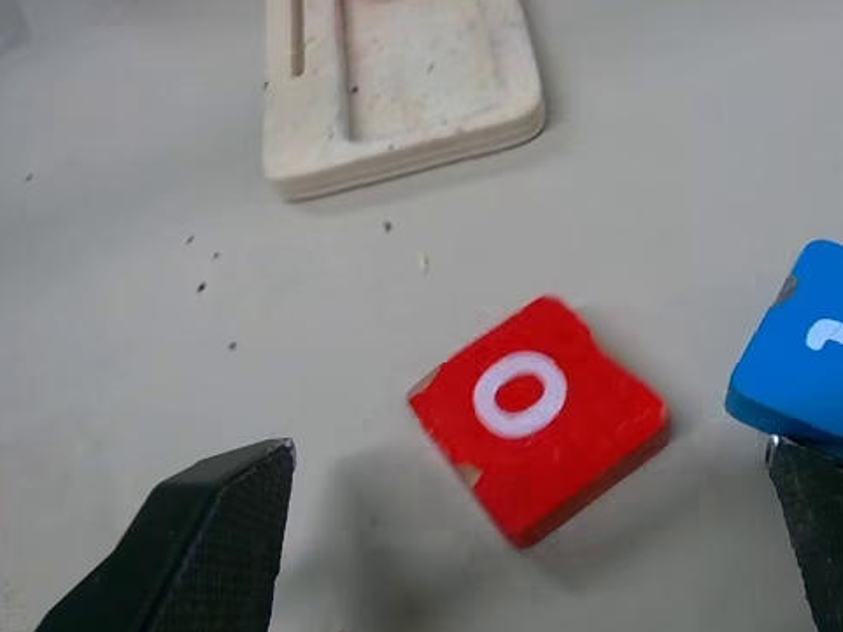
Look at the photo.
To grasp the top red block at (531, 412), the gripper must open about 3 cm.
